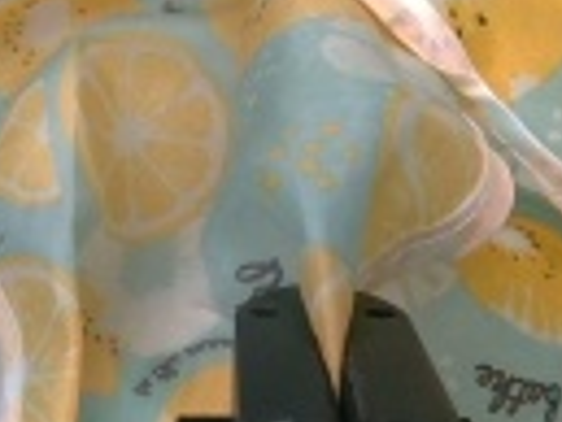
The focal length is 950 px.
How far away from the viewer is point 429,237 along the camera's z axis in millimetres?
152

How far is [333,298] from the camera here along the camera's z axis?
4.14 inches

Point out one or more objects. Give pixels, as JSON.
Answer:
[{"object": "bag", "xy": [511, 115]}]

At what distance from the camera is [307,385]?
86 mm

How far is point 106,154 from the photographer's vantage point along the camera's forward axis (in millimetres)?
177

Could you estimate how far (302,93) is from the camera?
128mm

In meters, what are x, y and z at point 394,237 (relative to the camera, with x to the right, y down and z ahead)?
(0.016, 0.004, 0.140)

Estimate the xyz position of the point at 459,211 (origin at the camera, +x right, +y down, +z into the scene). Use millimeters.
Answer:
(29, 0, 156)

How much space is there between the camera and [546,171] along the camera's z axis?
17.3 centimetres

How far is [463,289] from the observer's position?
7.02 inches

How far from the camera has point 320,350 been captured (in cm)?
9.4
